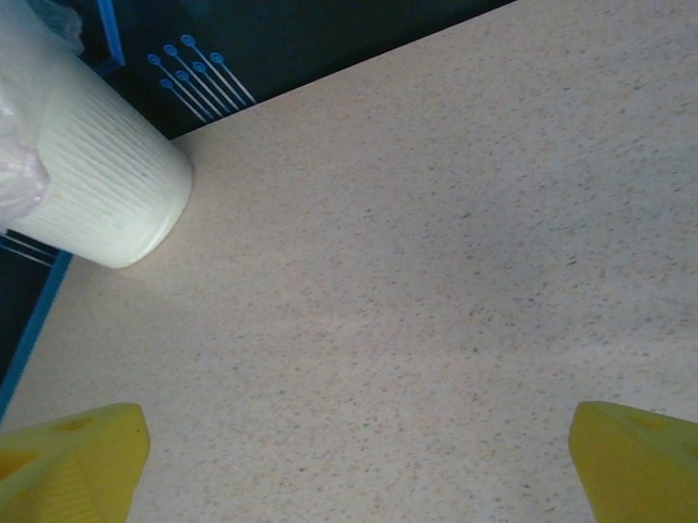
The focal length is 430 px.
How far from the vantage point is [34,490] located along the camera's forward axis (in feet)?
0.204

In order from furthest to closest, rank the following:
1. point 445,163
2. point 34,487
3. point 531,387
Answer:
point 445,163 → point 531,387 → point 34,487

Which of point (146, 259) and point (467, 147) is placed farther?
point (146, 259)

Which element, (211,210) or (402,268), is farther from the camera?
(211,210)

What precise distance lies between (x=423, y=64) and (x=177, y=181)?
38.3 cm

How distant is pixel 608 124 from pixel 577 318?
7.10 inches

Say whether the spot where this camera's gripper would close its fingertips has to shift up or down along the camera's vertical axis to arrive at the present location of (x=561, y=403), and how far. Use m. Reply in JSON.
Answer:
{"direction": "down", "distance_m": 0.061}

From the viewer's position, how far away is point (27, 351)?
0.695 m

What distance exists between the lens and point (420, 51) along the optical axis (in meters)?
0.535

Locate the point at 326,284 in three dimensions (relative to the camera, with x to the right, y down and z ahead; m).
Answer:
(-0.025, 0.020, 0.443)

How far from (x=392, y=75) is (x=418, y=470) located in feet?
1.493

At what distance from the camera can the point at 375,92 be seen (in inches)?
21.43

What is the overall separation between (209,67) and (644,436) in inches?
27.68

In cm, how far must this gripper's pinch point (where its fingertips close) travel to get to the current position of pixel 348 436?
28.8

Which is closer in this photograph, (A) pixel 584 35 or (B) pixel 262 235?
(A) pixel 584 35

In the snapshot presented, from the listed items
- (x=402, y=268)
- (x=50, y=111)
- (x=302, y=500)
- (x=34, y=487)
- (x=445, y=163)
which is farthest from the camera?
(x=50, y=111)

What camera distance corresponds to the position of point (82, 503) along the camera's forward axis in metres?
0.073

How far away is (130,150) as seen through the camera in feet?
1.845

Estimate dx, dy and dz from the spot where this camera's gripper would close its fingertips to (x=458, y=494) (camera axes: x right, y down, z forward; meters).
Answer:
(0.075, 0.127, 0.207)

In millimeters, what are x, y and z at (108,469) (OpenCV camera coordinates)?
(-46, 39, 80)

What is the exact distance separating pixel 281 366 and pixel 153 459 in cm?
18.2

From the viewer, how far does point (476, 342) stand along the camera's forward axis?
0.342 metres

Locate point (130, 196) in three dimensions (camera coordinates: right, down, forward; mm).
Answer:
(-296, -93, 570)

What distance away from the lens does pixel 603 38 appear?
409 mm

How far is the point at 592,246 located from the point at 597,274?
0.024m

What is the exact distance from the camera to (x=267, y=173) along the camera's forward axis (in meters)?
0.578

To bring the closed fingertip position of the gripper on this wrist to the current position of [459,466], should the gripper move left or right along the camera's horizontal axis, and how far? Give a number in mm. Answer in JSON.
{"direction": "right", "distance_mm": 78}
